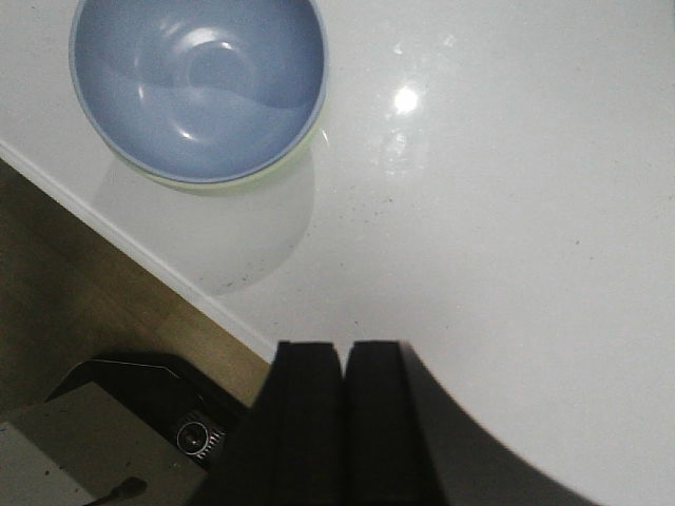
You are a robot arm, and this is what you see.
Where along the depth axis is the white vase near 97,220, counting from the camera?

This photo doesn't show any white vase.

Depth reading at the surface at 473,451?

80 mm or so.

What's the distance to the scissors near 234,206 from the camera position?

I can't find the scissors in this picture.

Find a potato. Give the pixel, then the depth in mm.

I don't see any potato in this image.

At which pixel can you see a blue bowl, and how far away, in mm?

197,85, 337 mm

